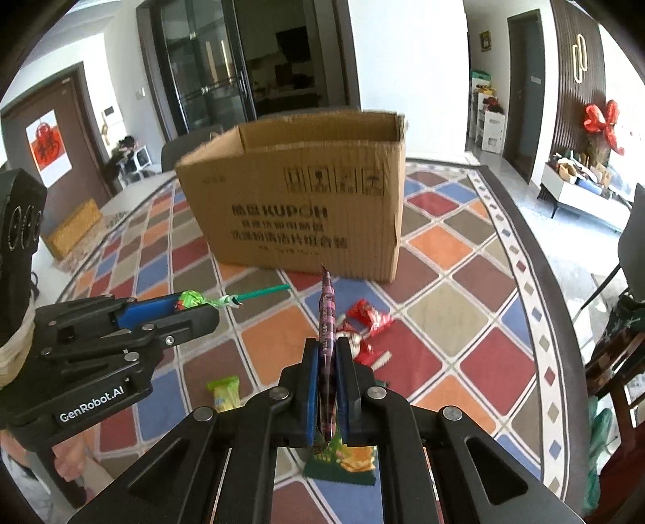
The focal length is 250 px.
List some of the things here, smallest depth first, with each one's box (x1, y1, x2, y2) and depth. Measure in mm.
green snack packet: [303, 431, 376, 486], 141 mm
green snack packet: [207, 376, 241, 412], 180 mm
red candy wrapper: [354, 340, 392, 371], 189 mm
cardboard box: [176, 110, 405, 282], 201 mm
red candy wrapper: [346, 299, 394, 336], 216 mm
dark gray chair: [161, 124, 223, 172], 837 mm
white cabinet: [476, 110, 506, 154], 2245 mm

